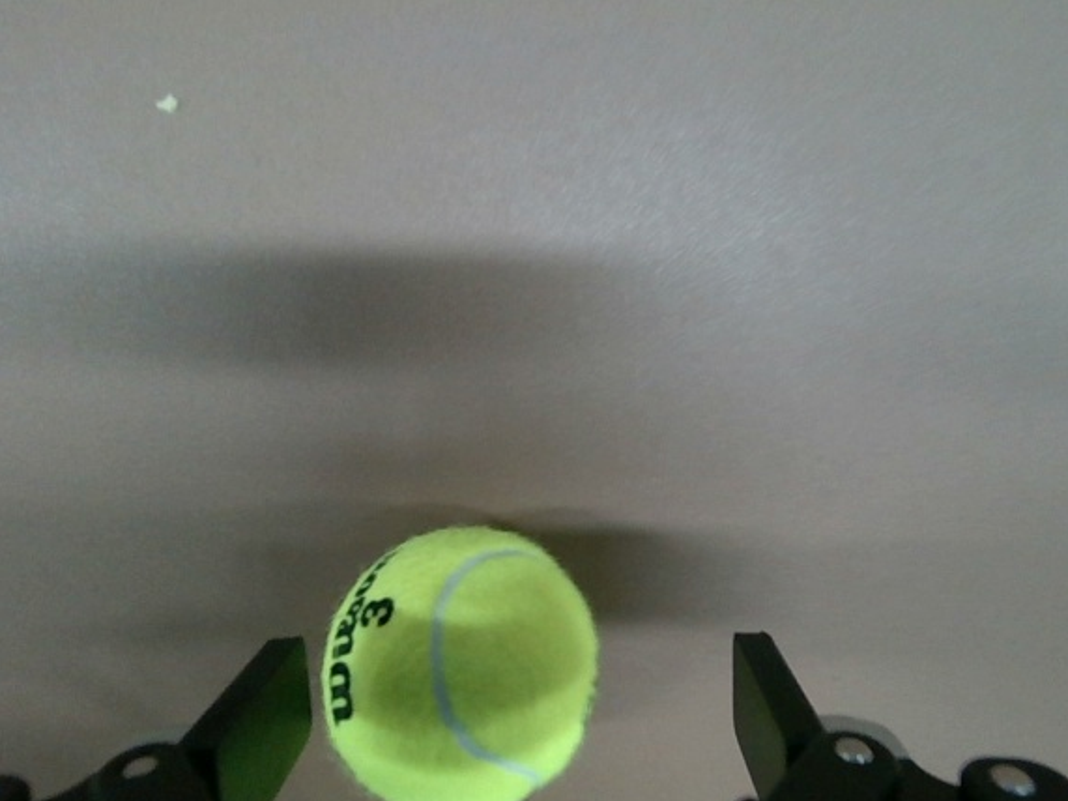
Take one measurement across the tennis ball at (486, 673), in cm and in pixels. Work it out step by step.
True size ≈ 6.2 cm
Edge pixels: (322, 673), (595, 673)
Apparent size = 595 − 322 = 273 px
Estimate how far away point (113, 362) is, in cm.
19.3
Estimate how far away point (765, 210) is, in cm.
19.3
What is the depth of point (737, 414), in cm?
20.2
